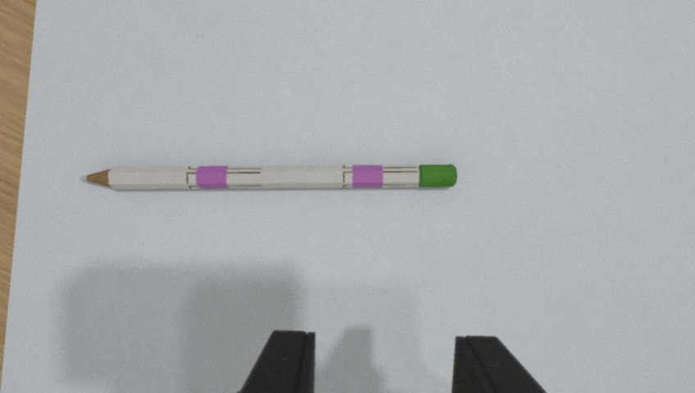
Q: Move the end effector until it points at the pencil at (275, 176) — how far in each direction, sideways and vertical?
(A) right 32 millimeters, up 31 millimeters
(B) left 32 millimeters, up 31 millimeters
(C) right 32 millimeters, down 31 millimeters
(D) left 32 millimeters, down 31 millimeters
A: (B)
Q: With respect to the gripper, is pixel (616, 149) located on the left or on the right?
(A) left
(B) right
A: (B)
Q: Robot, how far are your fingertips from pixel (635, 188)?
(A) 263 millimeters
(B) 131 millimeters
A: (B)
